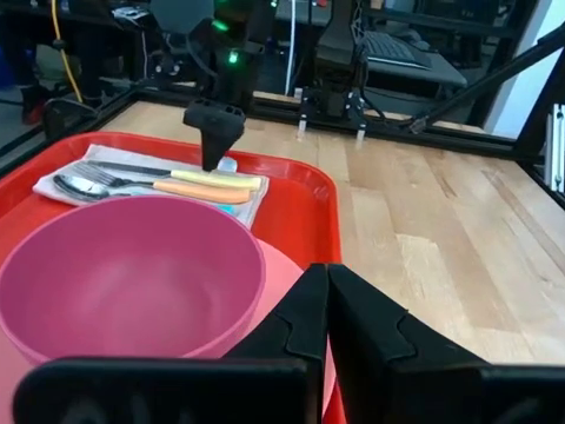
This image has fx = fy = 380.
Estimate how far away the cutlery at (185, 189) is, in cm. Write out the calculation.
Physical span ≈ 20.2 cm
Edges: (78, 172), (247, 200)
Span in the image = sqrt((247 - 78)^2 + (200 - 172)^2) = 171 px
Distance = focal length * physical span / span in the image = 380 * 20.2 / 171 = 44.9 cm
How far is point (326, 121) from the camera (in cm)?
69.5
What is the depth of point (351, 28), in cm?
61.0
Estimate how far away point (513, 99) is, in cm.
284.8
